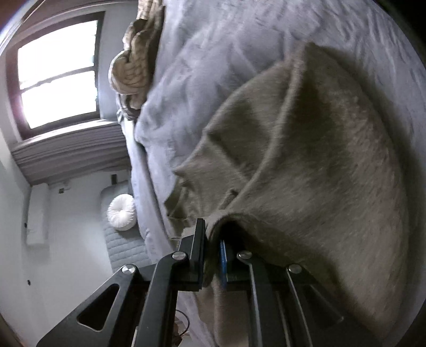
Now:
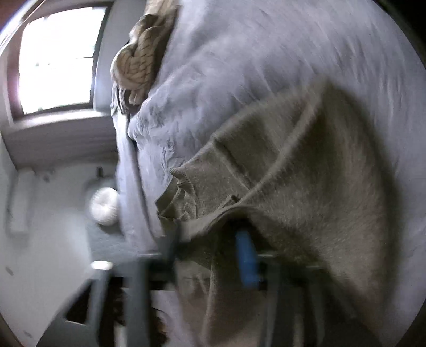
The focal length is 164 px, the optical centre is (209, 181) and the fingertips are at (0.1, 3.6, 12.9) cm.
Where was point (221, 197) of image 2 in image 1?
[222, 192]
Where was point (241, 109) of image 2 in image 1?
[229, 96]
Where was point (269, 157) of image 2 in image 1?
[263, 142]
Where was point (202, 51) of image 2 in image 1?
[188, 45]
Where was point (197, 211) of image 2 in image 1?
[202, 209]
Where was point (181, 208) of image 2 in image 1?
[188, 207]
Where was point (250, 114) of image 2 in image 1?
[235, 98]
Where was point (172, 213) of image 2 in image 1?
[180, 214]
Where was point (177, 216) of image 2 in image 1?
[185, 216]
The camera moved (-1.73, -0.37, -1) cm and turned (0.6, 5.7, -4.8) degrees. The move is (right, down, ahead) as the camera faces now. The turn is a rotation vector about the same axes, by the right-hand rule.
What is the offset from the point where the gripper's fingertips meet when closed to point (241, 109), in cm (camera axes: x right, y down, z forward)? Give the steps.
Match in image 1: (229, 96)
Lens distortion: noticeable, but triangulation still works here
Corrected for the turn = (229, 96) rotated by (-0.6, -5.7, 4.8) degrees = (219, 100)
Shift in x = 219 - 241 = -22 px
Pixels from centre = 219 - 209 = 10 px
Depth = (focal length * move right - pixels from centre * move ahead) / shift = (164 * (-1.73) - 10 * (-1)) / (-22) = (-283.72 - (-10)) / (-22) = -273.72 / (-22) = 12.4 cm
Right of the camera: about 2.6 cm
Down from the camera: about -5.9 cm
Offset = (right, down, depth) - fingertips = (2.6, -5.9, 12.4) - (0.1, 3.6, 12.9) = (2.5, -9.5, -0.5) cm
Between the fingers? no
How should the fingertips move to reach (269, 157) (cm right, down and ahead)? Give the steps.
Match in image 1: (263, 142)
Lens distortion: small
Corrected for the turn = (263, 142) rotated by (-0.6, -5.7, 4.8) degrees = (248, 149)
Shift in x = 248 - 269 = -21 px
Pixels from centre = 248 - 209 = 39 px
Depth = (focal length * move right - pixels from centre * move ahead) / shift = (164 * (-1.73) - 39 * (-1)) / (-21) = (-283.72 - (-39)) / (-21) = -244.72 / (-21) = 11.7 cm
Right of the camera: about 4.5 cm
Down from the camera: about -1.8 cm
Offset = (right, down, depth) - fingertips = (4.5, -1.8, 11.7) - (0.1, 3.6, 12.9) = (4.4, -5.4, -1.2) cm
Between the fingers? no
